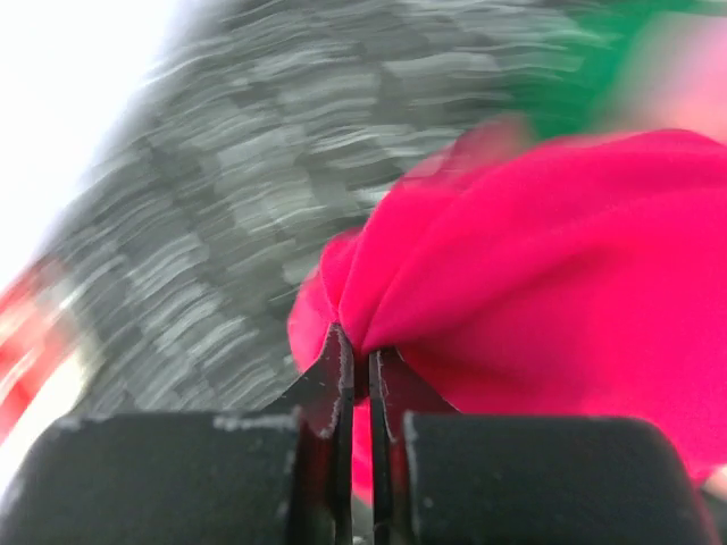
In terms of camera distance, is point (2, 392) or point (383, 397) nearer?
point (383, 397)

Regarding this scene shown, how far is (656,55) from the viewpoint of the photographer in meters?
0.29

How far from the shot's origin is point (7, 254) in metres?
0.68

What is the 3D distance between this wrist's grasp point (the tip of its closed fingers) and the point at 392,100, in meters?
0.35

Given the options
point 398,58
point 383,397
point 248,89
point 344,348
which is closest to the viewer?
point 383,397

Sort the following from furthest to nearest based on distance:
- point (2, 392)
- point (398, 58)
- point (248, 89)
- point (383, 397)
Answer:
1. point (2, 392)
2. point (248, 89)
3. point (398, 58)
4. point (383, 397)

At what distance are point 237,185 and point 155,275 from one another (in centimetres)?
18.8

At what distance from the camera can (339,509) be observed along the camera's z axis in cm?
6.5

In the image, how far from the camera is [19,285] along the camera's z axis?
73.7 cm

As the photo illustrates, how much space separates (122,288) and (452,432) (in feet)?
2.31

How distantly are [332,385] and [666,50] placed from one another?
32.7 centimetres

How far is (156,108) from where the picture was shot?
576mm

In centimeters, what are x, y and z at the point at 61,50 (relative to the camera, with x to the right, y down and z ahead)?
(-33.9, -25.2, 48.8)

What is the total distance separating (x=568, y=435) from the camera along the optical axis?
3.3cm

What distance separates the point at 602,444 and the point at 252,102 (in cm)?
54.8

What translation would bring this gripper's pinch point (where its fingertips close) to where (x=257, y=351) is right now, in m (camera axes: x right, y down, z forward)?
(-0.134, 0.071, 0.397)

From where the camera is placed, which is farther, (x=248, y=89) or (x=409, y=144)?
(x=248, y=89)

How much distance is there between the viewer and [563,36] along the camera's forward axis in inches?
14.45

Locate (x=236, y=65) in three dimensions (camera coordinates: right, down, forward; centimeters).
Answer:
(-15.4, -24.9, 51.7)

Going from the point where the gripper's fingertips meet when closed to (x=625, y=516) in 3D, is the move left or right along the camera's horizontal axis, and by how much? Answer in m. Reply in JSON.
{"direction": "right", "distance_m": 0.019}

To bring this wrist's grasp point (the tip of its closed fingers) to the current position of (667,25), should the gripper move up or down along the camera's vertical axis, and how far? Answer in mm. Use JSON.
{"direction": "up", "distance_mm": 184}

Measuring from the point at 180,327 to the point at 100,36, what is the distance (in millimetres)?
359

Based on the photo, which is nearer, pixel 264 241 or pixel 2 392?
pixel 264 241

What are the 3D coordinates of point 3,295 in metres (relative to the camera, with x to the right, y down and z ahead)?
(-0.602, 0.030, 0.727)

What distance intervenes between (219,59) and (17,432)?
2.317 ft

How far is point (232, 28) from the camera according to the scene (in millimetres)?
515

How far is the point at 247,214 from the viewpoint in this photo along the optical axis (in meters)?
0.53
